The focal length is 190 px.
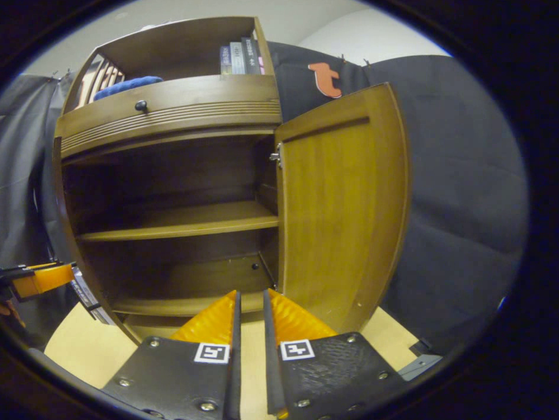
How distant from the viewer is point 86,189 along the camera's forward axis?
1.033 feet

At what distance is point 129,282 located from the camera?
0.477 m

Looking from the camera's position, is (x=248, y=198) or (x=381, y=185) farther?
(x=248, y=198)

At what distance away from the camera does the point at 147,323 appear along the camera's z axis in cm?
37.7

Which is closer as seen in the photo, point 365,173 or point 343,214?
point 365,173

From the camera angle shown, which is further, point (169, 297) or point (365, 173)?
point (169, 297)

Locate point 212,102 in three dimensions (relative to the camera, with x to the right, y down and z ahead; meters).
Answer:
(-0.120, -0.240, 0.300)

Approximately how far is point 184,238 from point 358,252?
661mm

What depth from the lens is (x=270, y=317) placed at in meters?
0.101

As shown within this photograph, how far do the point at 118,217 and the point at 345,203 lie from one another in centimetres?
64.0

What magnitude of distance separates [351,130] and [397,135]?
0.196 feet

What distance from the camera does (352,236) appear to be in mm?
192

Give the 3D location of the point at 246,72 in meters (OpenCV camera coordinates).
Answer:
(-0.073, -0.463, 0.417)

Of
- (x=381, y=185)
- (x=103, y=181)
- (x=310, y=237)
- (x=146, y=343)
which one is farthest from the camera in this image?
(x=103, y=181)

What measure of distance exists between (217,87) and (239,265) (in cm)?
66.8

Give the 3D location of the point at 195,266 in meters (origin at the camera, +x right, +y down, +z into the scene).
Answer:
(-0.324, 0.257, 0.663)

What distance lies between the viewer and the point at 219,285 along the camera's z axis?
21.84 inches

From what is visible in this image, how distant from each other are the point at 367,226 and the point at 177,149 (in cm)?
61.9

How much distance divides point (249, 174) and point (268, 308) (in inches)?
23.11

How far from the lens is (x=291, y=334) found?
0.278 ft

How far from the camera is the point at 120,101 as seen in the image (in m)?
0.229

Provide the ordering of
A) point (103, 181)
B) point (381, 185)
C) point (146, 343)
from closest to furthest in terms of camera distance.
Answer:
point (146, 343)
point (381, 185)
point (103, 181)

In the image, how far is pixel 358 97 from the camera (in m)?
0.141
